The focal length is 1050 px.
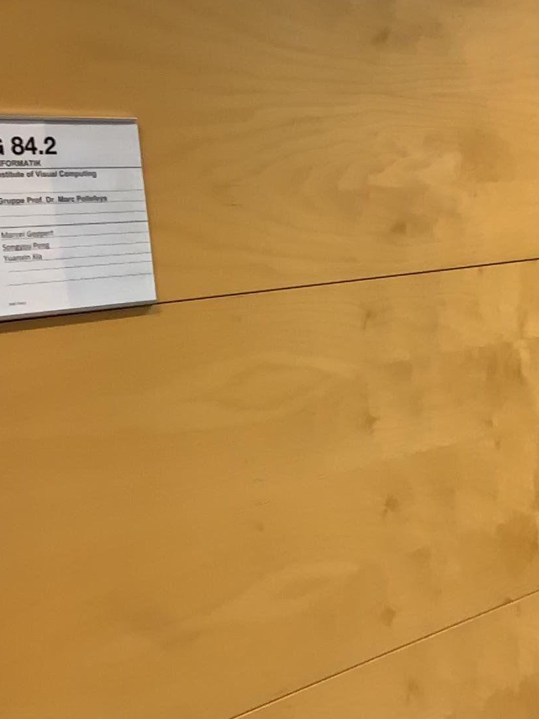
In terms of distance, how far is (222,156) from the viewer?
127 centimetres

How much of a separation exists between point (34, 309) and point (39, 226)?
90mm

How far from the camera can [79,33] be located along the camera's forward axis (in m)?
1.15

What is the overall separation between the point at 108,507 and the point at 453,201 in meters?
0.69

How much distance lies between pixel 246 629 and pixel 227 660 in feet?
0.14

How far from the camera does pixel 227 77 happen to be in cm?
128

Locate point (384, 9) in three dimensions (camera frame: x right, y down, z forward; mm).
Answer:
(161, -489, 1442)

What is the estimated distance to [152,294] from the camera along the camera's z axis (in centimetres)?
121

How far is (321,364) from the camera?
1366mm

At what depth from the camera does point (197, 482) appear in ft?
4.09

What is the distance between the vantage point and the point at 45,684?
3.69ft

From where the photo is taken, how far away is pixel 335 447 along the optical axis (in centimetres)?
138

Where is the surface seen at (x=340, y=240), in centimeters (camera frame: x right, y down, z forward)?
(9, -16, 139)

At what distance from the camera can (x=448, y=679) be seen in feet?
4.93

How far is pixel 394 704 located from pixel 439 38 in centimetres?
94

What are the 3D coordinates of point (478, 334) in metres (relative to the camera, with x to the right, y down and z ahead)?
(0.31, -0.04, 1.55)
